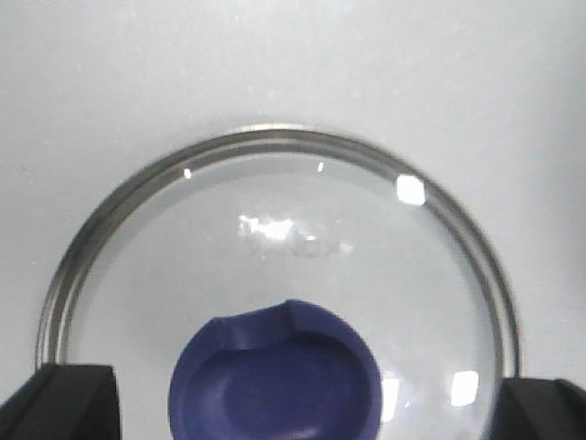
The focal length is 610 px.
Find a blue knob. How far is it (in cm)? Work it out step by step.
Pixel: (276, 401)
Edges: (170, 429), (380, 378)
Size in pixels = sqrt((380 - 170)**2 + (429 - 378)**2) = 216 px
Actual size ~ 6.0 cm
Depth = focal length * actual size / size in pixels = 610 * 6.0 / 216 = 16.9 cm
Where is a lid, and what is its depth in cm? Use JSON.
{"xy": [281, 238], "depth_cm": 22.5}
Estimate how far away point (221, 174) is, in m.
0.22
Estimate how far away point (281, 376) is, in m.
0.18
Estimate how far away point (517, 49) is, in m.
0.22
